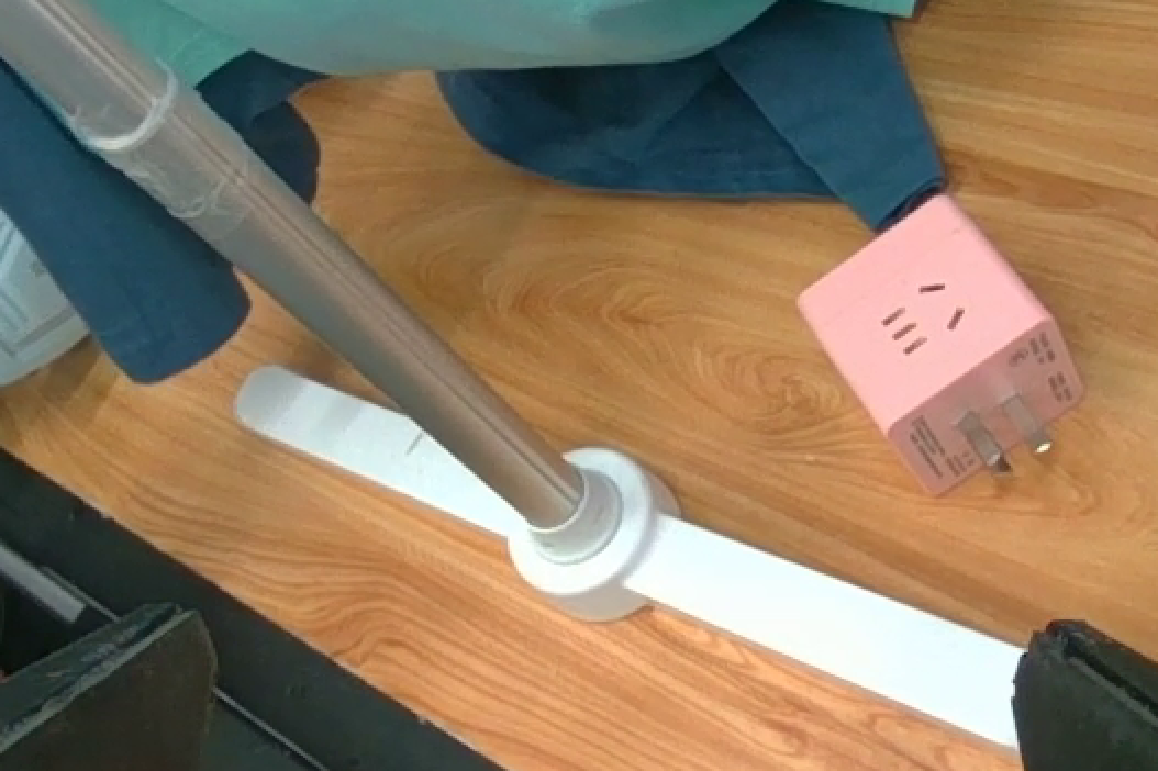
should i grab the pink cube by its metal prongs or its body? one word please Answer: body
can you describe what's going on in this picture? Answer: a wood-grain tabletop holds a pole on a long flat white base, with a pink cube off to the right. dark blue and teal fabric lies along the top, and dark gripper fingers show at the bottom corners.
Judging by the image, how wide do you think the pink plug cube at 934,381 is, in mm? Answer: approx. 59 mm
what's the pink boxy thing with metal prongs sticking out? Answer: a plug adapter
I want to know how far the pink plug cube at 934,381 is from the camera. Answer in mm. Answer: approx. 417 mm
